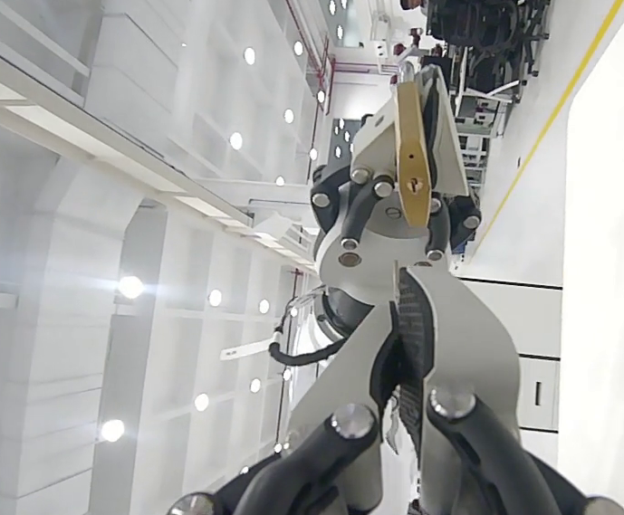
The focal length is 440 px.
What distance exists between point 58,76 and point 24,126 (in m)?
0.634

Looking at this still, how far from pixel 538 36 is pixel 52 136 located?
4020mm

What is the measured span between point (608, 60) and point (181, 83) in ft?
14.035

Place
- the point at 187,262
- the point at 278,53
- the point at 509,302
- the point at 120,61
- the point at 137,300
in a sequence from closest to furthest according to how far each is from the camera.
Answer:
the point at 509,302 → the point at 120,61 → the point at 137,300 → the point at 187,262 → the point at 278,53

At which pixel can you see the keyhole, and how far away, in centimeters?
[413, 186], 16.8 centimeters

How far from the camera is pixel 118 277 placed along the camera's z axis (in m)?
3.873

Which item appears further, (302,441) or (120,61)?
(120,61)

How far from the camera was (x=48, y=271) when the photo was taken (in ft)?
10.836

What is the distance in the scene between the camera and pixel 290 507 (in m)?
0.068

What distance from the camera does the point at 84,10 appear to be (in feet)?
11.645

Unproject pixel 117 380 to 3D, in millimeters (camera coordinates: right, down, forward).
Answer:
(-1731, 1101, 4088)

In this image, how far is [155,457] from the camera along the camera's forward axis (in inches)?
173.17

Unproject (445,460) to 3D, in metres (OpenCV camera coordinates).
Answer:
(0.026, 0.039, 0.078)

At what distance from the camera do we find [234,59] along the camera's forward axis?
5111mm

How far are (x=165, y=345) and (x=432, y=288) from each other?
470.4 centimetres

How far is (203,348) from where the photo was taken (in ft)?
16.542

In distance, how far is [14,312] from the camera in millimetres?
3237

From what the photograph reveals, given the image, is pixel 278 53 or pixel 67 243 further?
pixel 278 53
